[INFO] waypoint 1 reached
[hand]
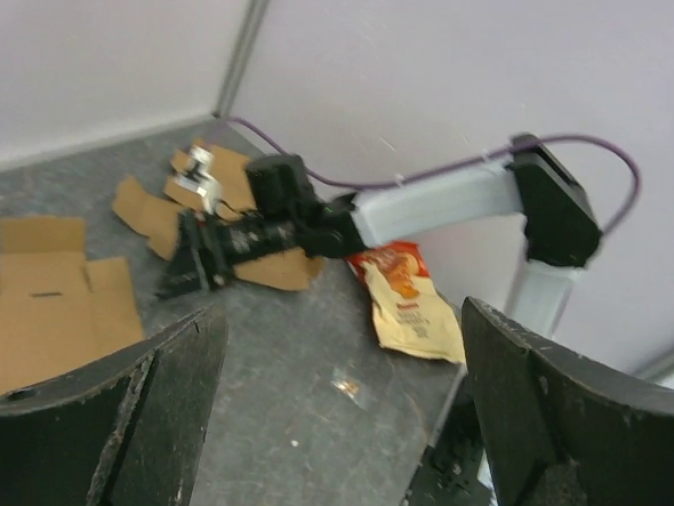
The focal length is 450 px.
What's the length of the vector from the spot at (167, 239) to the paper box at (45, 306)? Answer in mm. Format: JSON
{"value_mm": 191}
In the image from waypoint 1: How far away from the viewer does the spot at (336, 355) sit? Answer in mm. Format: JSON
{"value_mm": 672}
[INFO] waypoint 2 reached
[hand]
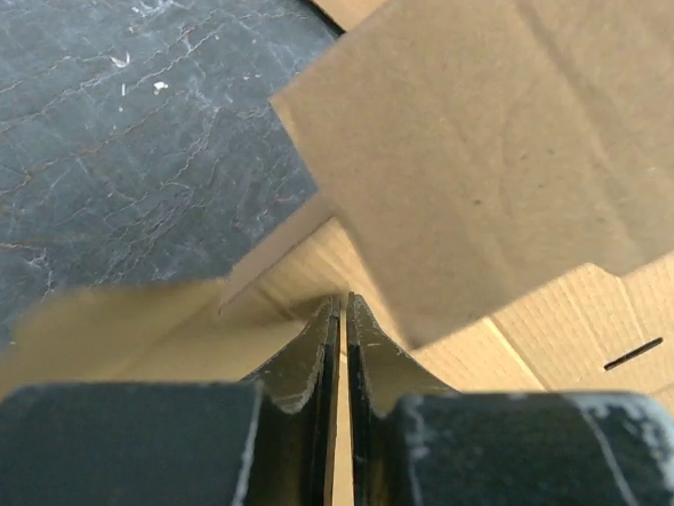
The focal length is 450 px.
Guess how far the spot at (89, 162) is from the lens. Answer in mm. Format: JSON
{"value_mm": 245}
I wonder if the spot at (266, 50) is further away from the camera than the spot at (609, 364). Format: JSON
{"value": true}
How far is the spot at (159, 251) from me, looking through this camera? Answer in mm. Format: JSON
{"value_mm": 257}
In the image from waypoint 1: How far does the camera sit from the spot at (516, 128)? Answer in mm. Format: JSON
{"value_mm": 751}
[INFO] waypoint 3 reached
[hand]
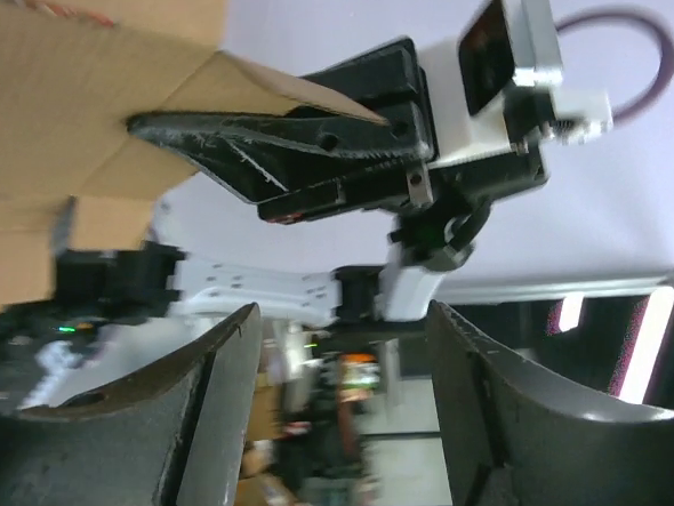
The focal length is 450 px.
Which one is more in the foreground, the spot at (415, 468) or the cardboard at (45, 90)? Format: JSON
{"value": "cardboard at (45, 90)"}
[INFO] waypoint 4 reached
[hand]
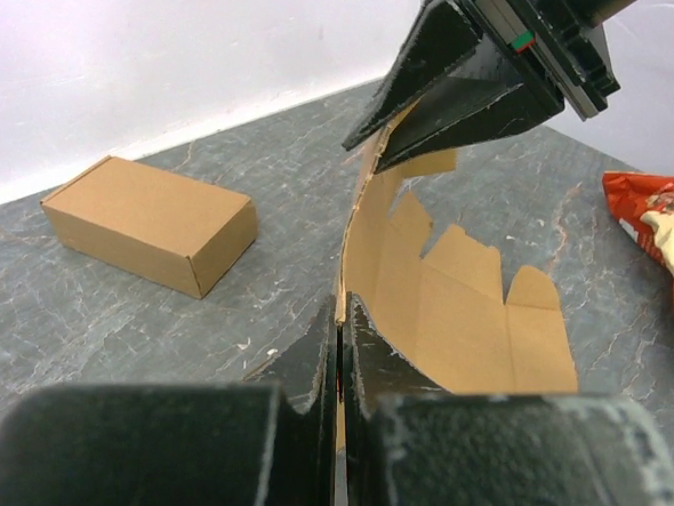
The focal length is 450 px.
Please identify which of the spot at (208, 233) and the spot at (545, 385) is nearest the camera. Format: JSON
{"value": "spot at (545, 385)"}
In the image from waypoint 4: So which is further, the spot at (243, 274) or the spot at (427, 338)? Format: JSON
{"value": "spot at (243, 274)"}
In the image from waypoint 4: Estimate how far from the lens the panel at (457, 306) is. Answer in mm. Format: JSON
{"value_mm": 385}
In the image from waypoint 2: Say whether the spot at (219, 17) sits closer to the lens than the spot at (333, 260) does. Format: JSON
{"value": false}
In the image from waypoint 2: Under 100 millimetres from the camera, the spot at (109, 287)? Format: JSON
{"value": false}
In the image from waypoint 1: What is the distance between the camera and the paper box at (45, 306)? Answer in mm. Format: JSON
{"value_mm": 528}
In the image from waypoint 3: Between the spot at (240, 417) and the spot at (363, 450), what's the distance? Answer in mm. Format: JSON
{"value_mm": 3382}
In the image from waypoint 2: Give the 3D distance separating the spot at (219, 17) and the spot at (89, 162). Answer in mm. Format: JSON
{"value_mm": 149}
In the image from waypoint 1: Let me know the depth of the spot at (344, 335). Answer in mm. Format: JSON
{"value_mm": 707}
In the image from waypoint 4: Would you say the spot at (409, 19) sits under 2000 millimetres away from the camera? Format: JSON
{"value": true}
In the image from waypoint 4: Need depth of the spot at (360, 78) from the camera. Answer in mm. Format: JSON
{"value_mm": 740}
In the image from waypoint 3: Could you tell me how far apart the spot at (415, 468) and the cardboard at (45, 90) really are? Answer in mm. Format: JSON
{"value_mm": 3651}
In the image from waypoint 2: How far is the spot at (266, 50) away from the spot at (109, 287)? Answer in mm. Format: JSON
{"value_mm": 210}
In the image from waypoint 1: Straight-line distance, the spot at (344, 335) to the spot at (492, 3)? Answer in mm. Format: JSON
{"value_mm": 571}
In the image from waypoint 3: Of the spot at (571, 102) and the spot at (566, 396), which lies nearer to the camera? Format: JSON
{"value": "spot at (566, 396)"}
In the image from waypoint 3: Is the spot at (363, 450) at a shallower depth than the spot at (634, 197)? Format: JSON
{"value": false}
